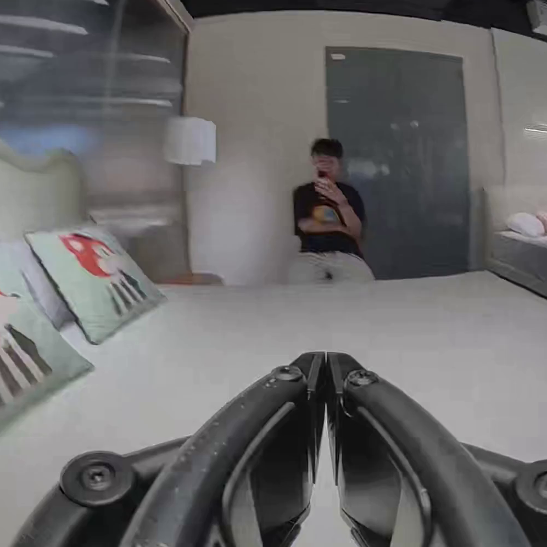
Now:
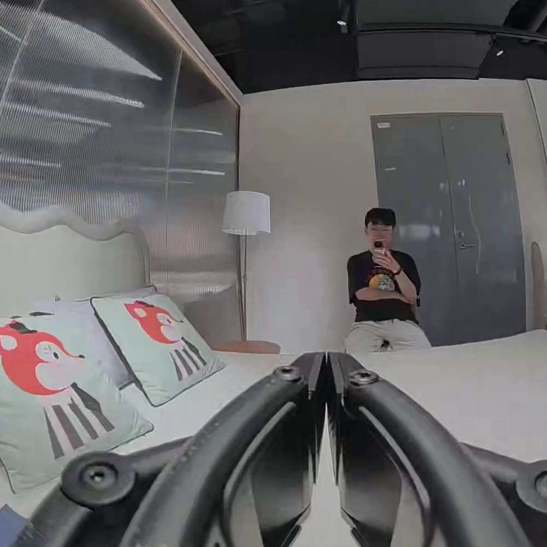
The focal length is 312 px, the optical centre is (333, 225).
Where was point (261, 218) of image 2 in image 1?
[206, 147]
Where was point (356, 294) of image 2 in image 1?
[300, 226]
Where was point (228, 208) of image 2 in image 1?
[171, 135]
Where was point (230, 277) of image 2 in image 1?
[171, 206]
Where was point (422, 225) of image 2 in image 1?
[370, 162]
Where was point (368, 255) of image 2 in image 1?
[313, 185]
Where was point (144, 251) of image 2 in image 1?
[82, 180]
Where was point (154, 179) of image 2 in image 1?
[94, 106]
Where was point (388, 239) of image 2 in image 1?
[334, 171]
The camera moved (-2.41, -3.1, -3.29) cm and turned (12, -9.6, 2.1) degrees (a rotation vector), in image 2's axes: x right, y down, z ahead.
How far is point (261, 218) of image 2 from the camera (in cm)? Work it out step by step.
Same point in image 1: (206, 147)
Lens distortion: too large to triangulate
Depth by eye ≈ 225.7 cm
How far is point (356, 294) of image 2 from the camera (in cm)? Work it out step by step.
Same point in image 1: (300, 226)
Lens distortion: small
Without the rotation = (300, 226) rotated by (-12, 9.6, -2.1) degrees = (354, 293)
Shift in x = 354 − 356 = -2 px, too small to triangulate
Depth by eye ≈ 181.2 cm
